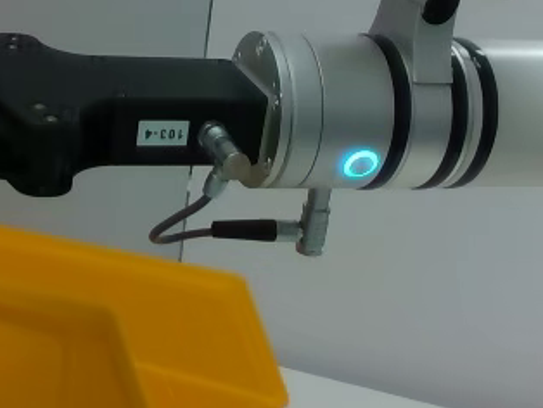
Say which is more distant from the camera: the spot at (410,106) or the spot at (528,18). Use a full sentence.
Measured from the camera, the farther of the spot at (410,106) and the spot at (528,18) is the spot at (528,18).
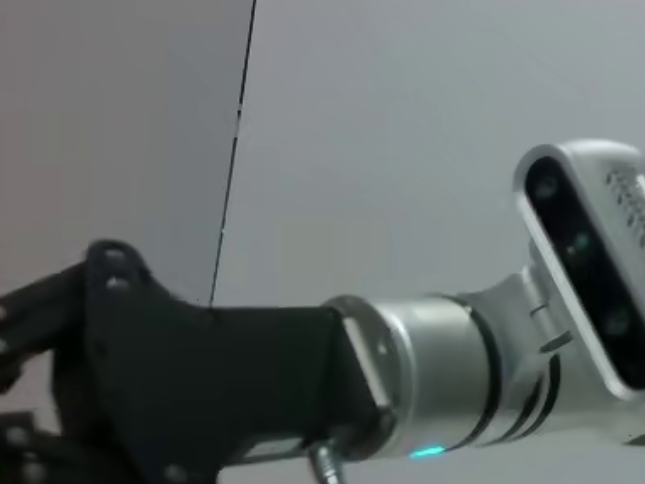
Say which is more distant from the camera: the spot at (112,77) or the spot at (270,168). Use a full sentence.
Measured from the camera, the farther of the spot at (112,77) and the spot at (270,168) is the spot at (270,168).
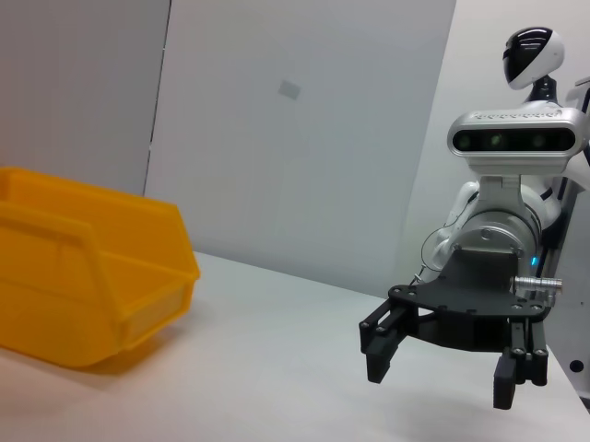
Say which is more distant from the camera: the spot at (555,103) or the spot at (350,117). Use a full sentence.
Measured from the camera, the farther of the spot at (555,103) and the spot at (350,117) is the spot at (555,103).
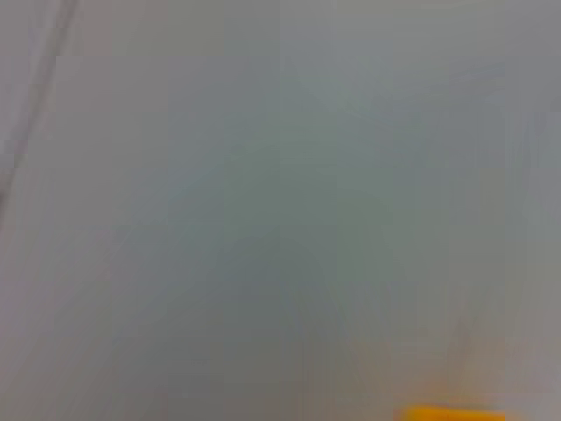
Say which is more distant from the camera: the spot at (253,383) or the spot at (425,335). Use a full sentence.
Measured from the camera, the farther of the spot at (253,383) and the spot at (425,335) is the spot at (425,335).
